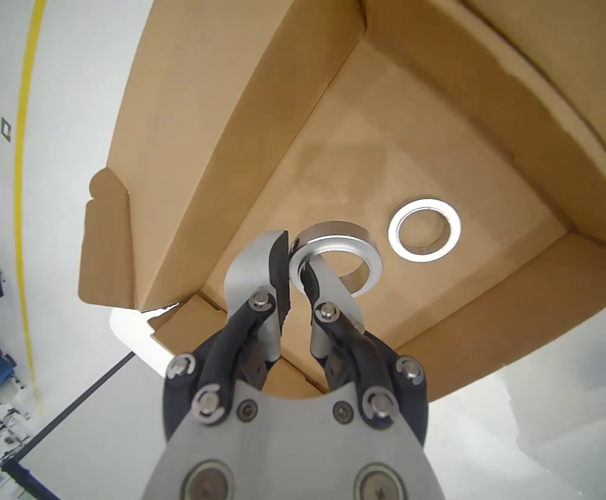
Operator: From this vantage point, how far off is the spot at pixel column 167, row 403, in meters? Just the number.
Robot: 0.062
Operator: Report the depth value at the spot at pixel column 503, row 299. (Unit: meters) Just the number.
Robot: 0.165
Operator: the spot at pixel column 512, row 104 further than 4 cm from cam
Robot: Yes
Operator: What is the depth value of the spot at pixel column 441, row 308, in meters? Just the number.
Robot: 0.196
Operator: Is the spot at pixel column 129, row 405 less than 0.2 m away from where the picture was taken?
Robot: No
